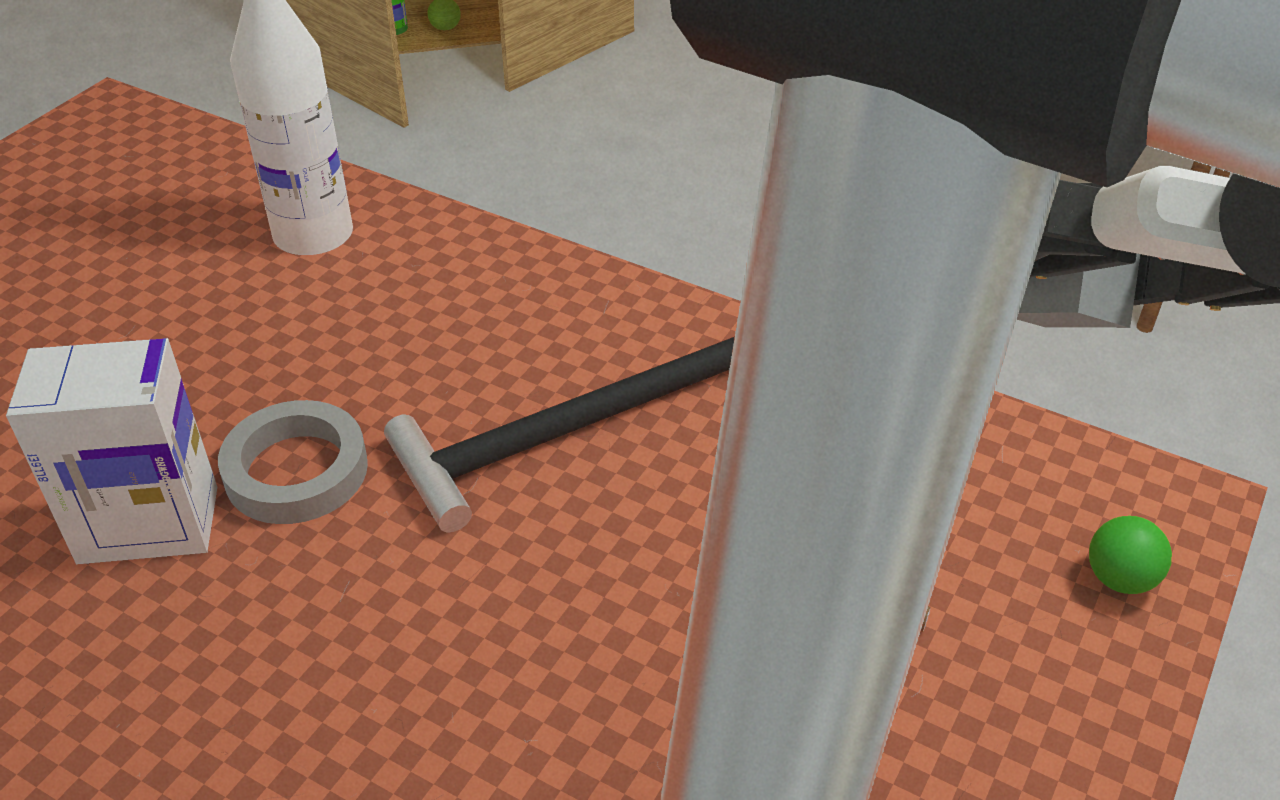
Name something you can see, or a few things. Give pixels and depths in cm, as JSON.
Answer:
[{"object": "hammer", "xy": [535, 430], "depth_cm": 102.2}, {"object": "ball", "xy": [1130, 554], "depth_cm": 89.8}]

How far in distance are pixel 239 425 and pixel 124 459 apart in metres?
0.143

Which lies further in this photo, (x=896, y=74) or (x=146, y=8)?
(x=146, y=8)

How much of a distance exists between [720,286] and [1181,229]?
1.910 meters

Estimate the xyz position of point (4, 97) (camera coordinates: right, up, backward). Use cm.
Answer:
(-138.1, 65.7, -282.6)

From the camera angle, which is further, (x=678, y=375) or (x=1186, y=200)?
(x=678, y=375)

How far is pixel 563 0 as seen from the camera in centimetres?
281.8

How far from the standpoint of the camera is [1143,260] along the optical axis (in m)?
0.593

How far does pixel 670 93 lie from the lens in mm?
2840

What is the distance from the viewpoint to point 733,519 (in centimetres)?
36.8

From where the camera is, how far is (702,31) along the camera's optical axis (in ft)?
0.970

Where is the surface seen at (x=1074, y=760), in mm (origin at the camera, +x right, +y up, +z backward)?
(280, -232, -837)

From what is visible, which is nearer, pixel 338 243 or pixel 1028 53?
pixel 1028 53

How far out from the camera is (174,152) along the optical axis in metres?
1.344

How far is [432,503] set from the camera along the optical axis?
0.968m

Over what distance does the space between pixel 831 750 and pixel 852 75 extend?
215 mm

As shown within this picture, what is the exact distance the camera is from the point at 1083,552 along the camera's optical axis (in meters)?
0.961

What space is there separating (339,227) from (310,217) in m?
0.034
